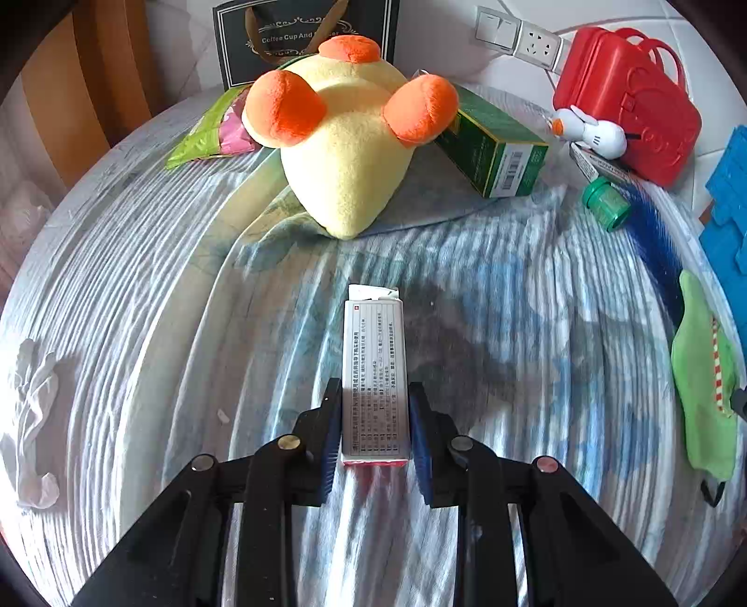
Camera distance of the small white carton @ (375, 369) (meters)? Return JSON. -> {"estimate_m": 0.111}
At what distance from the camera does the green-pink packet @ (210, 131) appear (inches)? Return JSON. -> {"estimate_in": 7.4}
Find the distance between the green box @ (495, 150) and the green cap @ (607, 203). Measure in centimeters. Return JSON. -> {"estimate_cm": 13.4}
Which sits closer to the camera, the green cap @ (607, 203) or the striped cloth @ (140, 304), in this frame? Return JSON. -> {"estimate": "striped cloth"}
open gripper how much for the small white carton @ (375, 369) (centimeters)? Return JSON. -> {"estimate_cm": 2.5}
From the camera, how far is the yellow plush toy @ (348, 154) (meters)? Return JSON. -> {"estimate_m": 0.122}
